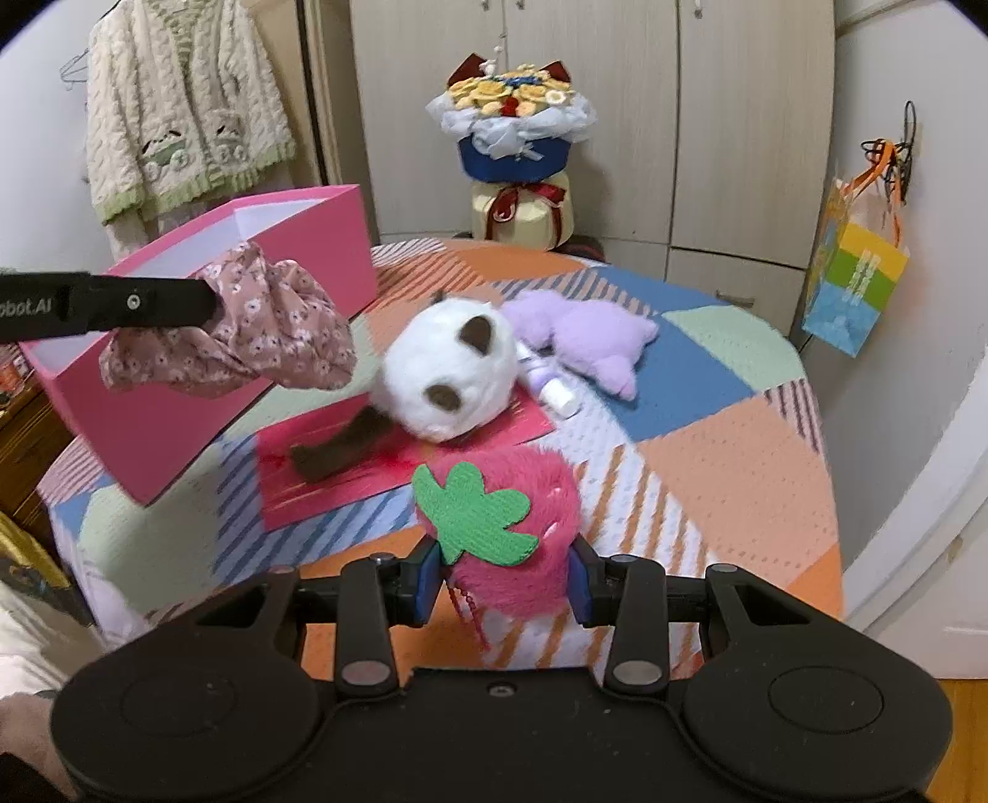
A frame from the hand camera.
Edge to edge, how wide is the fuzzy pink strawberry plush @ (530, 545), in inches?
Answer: Approximately 1.6in.
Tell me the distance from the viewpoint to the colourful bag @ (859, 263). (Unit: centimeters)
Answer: Somewhere near 45.3cm.
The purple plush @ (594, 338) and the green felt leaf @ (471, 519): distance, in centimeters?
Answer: I get 19.5cm.
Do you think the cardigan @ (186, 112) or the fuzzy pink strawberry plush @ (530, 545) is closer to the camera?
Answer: The fuzzy pink strawberry plush sits closer.
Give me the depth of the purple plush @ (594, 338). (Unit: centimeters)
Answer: Approximately 28.7cm.
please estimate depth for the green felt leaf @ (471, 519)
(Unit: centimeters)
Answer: I'd say 12.6cm.
